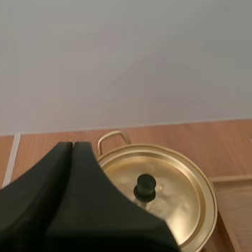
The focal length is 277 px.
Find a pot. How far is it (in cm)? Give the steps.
Position in the image: (170, 196)
Edges: (125, 145), (212, 232)
Span in pixels = sqrt((212 - 125)^2 + (232 - 145)^2) = 123 px
Actual span ≈ 15.7 cm
Distance = focal length * actual span / span in pixels = 277 * 15.7 / 123 = 35.4 cm
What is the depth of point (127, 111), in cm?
52.9
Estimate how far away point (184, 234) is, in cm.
30.6
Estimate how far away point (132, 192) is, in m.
0.344
